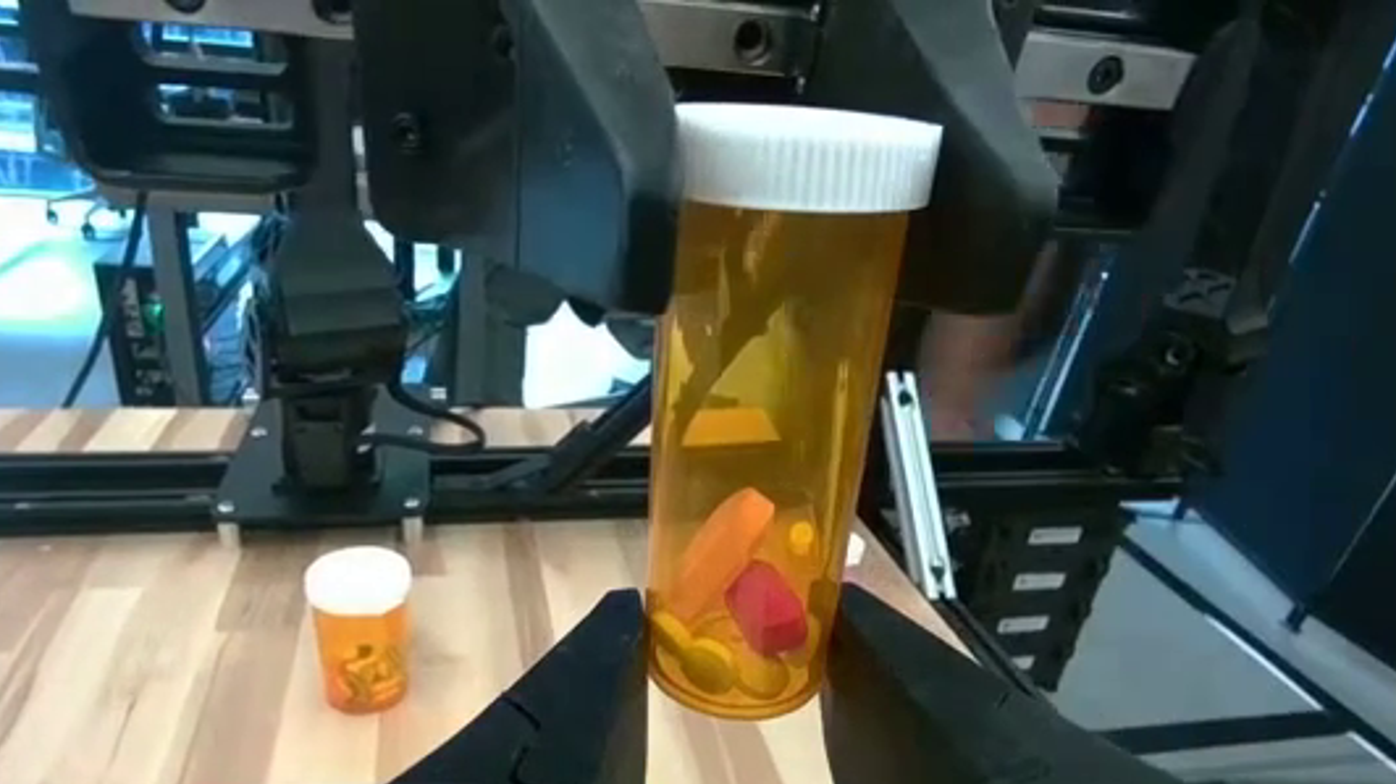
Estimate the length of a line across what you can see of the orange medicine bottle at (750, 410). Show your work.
True size: about 2.1 cm
Opposite edges: (657, 403), (869, 421)
Apparent size = sqrt((869 - 657)^2 + (421 - 403)^2) = 213 px
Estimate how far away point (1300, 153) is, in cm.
54.2
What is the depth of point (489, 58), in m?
0.113
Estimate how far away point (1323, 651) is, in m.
2.030
